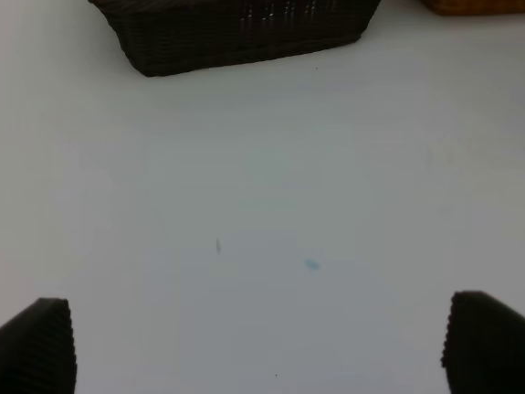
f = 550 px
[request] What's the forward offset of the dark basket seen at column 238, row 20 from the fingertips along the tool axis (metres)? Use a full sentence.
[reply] Counting only the direction the gripper points, the dark basket seen at column 238, row 20 is ahead of the jaw tips by 0.417 metres.
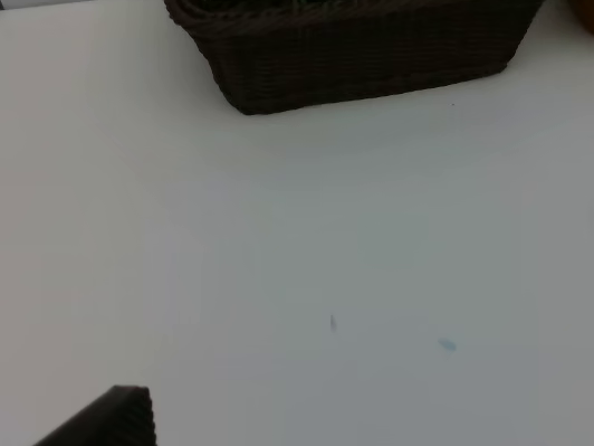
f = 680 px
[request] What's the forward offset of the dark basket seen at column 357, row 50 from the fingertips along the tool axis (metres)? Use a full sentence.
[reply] Counting only the direction the gripper points, the dark basket seen at column 357, row 50 is ahead of the jaw tips by 0.420 metres.
